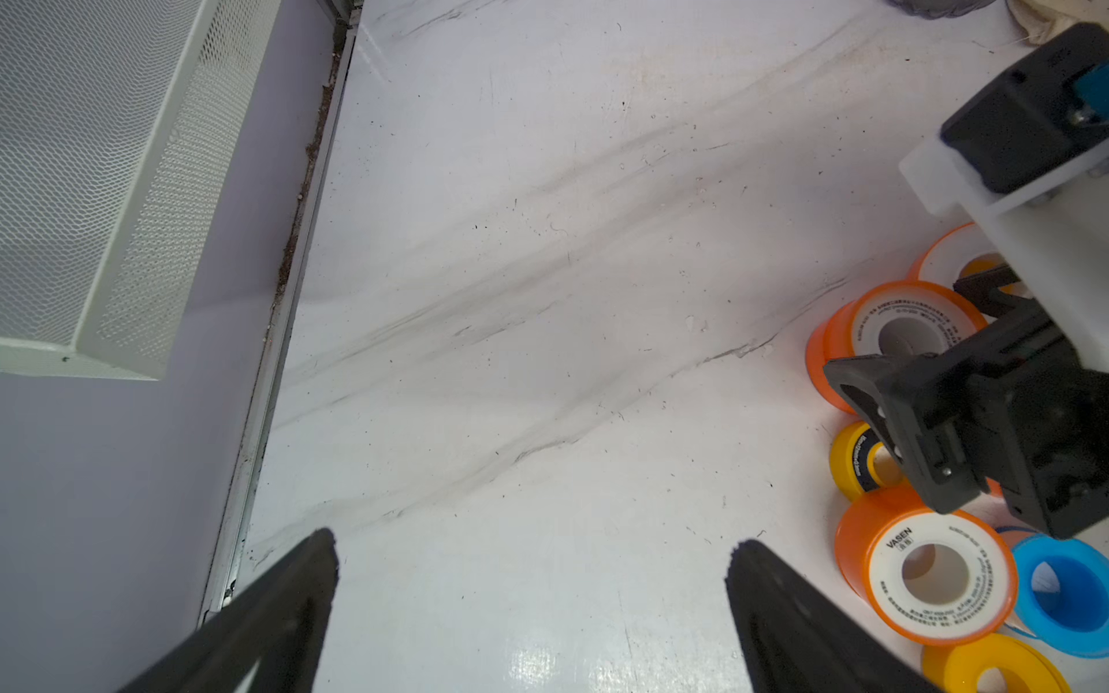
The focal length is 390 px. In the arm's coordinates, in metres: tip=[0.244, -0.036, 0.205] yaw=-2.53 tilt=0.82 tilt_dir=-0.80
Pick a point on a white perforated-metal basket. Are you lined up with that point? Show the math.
White perforated-metal basket: pixel (94, 179)
Spot straight below the gripper: (592, 513)
Offset right in the picture ~ -0.182 m
Offset up in the picture ~ 0.127 m
Picture right, in the arm's axes = (cos(yaw), sin(yaw)) = (cos(-2.53), sin(-2.53)) = (-0.819, -0.574)
Picture up, in the arm's axes = (-sin(yaw), cos(yaw)) = (0.574, -0.819)
Move = offset right * picture right + offset up * picture up = -0.182 * (-0.819, -0.574) + 0.127 * (0.574, -0.819) = (0.222, 0.000) m
Goal = tip + move = (0.244, -0.036) + (0.222, 0.000) = (0.466, -0.036) m
Length of the move = sqrt(0.222**2 + 0.000**2) = 0.222 m
Lined up (within 0.02 m)? 0.222 >= 0.02, so no
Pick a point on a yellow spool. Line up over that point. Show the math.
Yellow spool: pixel (864, 468)
Spot straight below the gripper: (592, 513)
Offset right in the picture ~ 0.167 m
Offset up in the picture ~ 0.024 m
Picture right, in the arm's axes = (cos(yaw), sin(yaw)) = (cos(-2.53), sin(-2.53)) = (-0.819, -0.574)
Picture up, in the arm's axes = (-sin(yaw), cos(yaw)) = (0.574, -0.819)
Move = offset right * picture right + offset up * picture up = 0.167 * (-0.819, -0.574) + 0.024 * (0.574, -0.819) = (-0.123, -0.116) m
Goal = tip + move = (0.244, -0.036) + (-0.123, -0.116) = (0.121, -0.152) m
Length of the move = sqrt((-0.123)**2 + (-0.116)**2) = 0.169 m
Lined up to begin with (within 0.02 m)? 0.169 >= 0.02, so no
